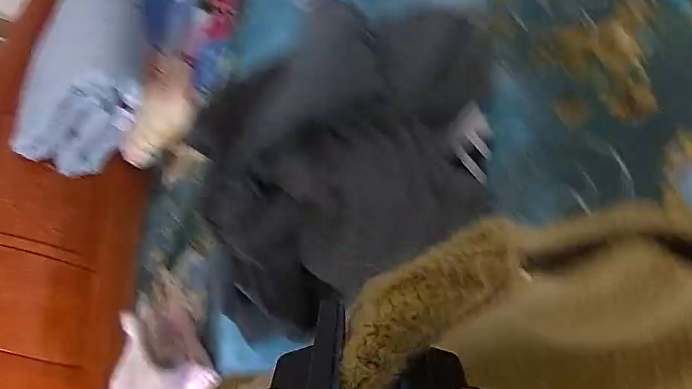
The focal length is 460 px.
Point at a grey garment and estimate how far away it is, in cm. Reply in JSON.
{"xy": [335, 173], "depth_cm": 38.3}
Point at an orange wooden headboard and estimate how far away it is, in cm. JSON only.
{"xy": [31, 254], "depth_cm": 97.1}
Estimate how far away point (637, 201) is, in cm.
27.8
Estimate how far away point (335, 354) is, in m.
0.09
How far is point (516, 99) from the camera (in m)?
0.39
